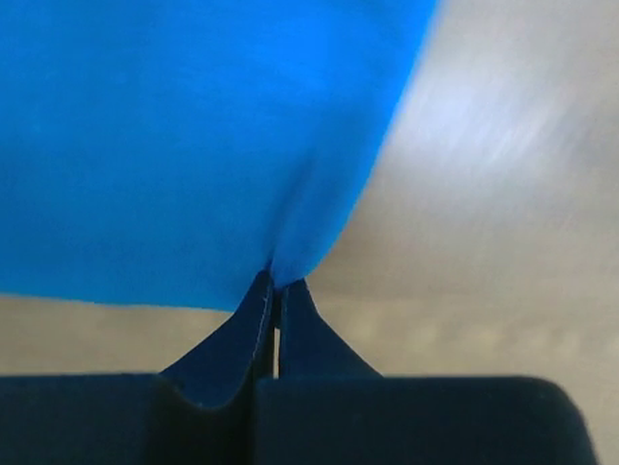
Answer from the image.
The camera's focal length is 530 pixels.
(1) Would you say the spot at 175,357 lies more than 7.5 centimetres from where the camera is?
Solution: Yes
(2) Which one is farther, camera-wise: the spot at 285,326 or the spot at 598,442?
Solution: The spot at 598,442
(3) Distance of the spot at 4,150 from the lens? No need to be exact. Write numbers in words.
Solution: Thirteen centimetres
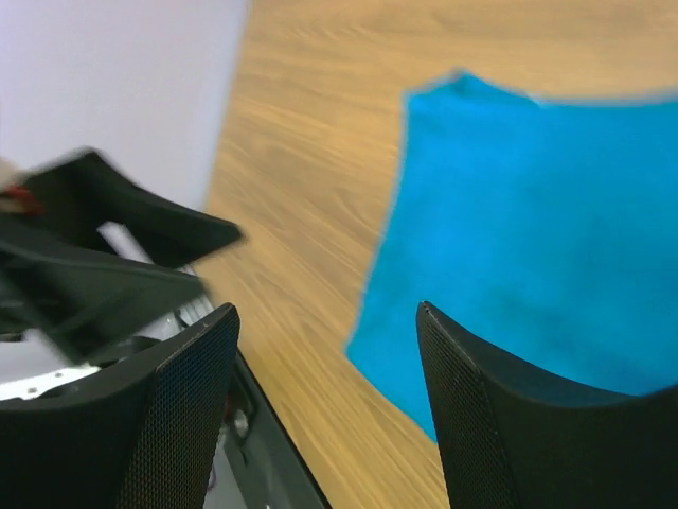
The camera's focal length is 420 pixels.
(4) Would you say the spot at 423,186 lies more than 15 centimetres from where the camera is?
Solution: Yes
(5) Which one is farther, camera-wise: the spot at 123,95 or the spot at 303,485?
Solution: The spot at 123,95
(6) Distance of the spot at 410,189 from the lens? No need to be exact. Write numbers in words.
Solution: Twenty-nine centimetres
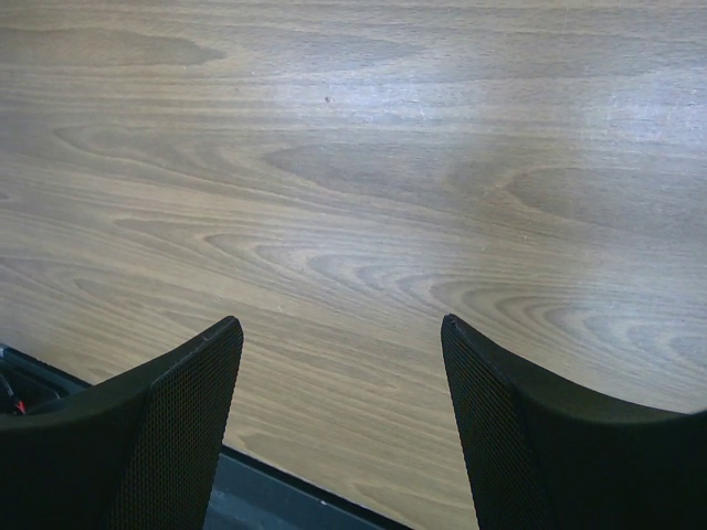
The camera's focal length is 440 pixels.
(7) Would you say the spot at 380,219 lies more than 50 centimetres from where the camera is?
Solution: No
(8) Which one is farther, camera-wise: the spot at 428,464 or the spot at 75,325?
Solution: The spot at 75,325
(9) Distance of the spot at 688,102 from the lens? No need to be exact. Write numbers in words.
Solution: Twenty centimetres
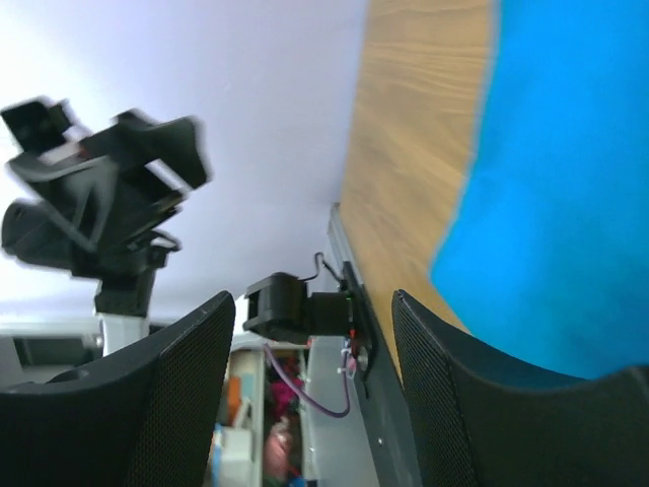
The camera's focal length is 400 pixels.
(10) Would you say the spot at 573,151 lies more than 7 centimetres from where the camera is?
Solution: Yes
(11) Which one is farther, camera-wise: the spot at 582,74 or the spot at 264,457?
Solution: The spot at 264,457
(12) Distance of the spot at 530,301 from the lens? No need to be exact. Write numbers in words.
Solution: Nineteen centimetres
